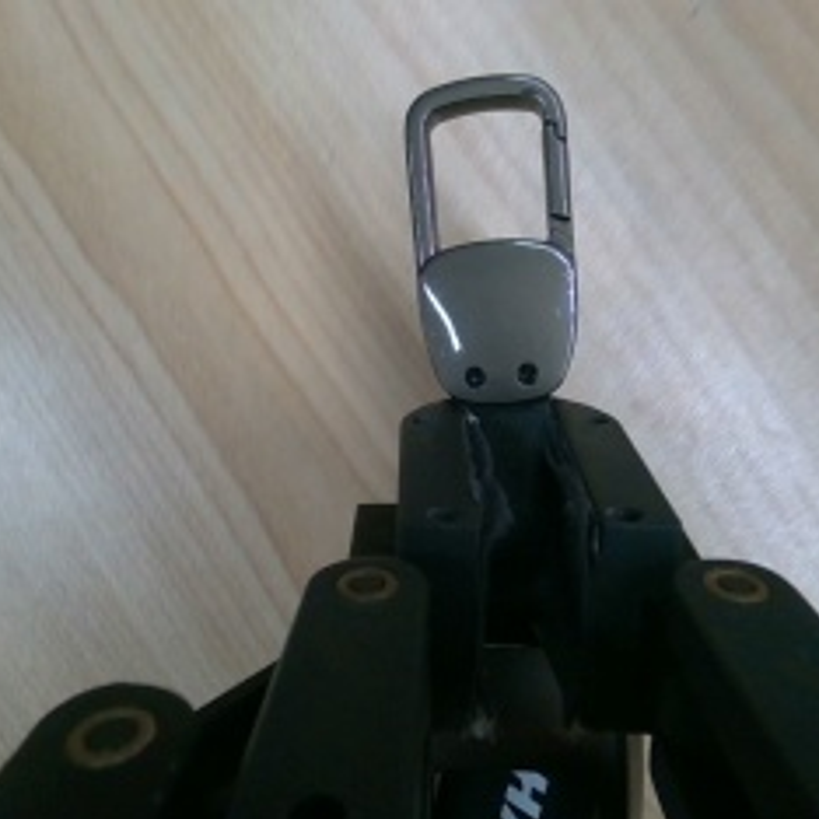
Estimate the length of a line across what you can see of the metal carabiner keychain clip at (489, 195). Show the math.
Real span ~ 3.8 cm
Edge pixels: (481, 78), (505, 399)
Apparent span = sqrt((505 - 481)**2 + (399 - 78)**2) = 322 px
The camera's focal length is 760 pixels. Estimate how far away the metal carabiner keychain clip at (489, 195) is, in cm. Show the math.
Distance = focal length * real span / apparent span = 760 * 3.8 / 322 = 9.0 cm
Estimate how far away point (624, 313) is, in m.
0.134
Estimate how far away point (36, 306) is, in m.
0.135
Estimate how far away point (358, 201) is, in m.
0.135
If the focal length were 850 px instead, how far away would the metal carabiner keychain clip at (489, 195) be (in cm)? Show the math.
Distance = focal length * real span / apparent span = 850 * 3.8 / 322 = 10.0 cm
